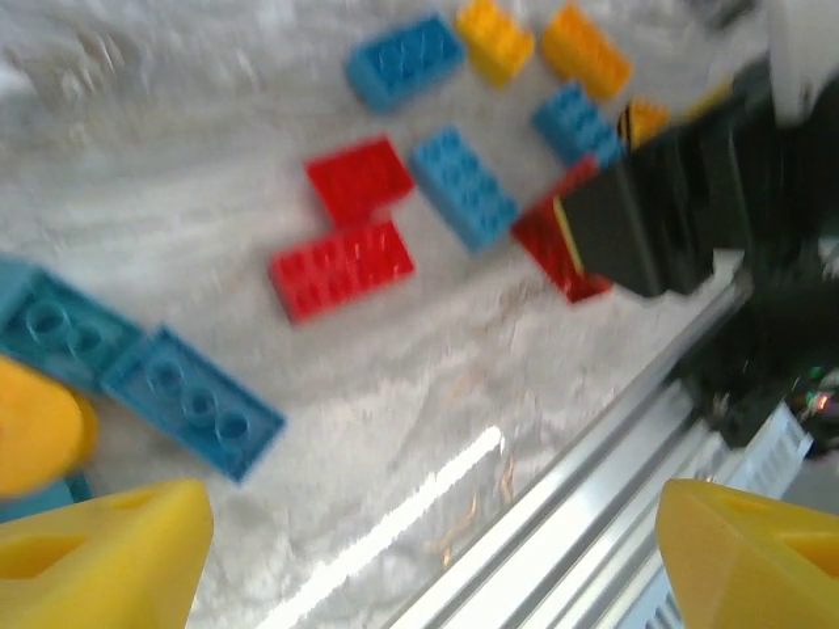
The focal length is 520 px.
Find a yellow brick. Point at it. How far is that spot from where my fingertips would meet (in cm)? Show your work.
Where the fingertips would meet: pixel (433, 508), depth: about 9.3 cm
Yellow brick: pixel (578, 51), depth: about 33.0 cm
Forward = object depth - fingertip depth = 33.0 - 9.3 = 23.7 cm
Right of the fingertips: about 9.8 cm
Down from the fingertips: about -20.6 cm
Straight-line distance = sqrt(forward^2 + right^2 + down^2) = sqrt(23.7^2 + 9.8^2 + (-20.6)^2) = 32.9 cm
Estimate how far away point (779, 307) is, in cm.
34.4
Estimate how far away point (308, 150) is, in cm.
26.6
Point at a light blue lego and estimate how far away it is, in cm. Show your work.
Location: (450, 173)
Edge pixels: (424, 141), (500, 235)
Size in the image = sqrt((500 - 424)^2 + (235 - 141)^2) = 121 px
Physical size: about 6.4 cm
Depth = focal length * physical size / size in the image = 520 * 6.4 / 121 = 27.5 cm
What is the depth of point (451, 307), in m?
0.279
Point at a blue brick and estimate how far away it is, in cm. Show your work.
Location: (161, 379)
Edge pixels: (125, 352), (262, 452)
Size in the image = sqrt((262 - 125)^2 + (452 - 352)^2) = 170 px
Physical size: about 6.5 cm
Depth = focal length * physical size / size in the image = 520 * 6.5 / 170 = 19.9 cm
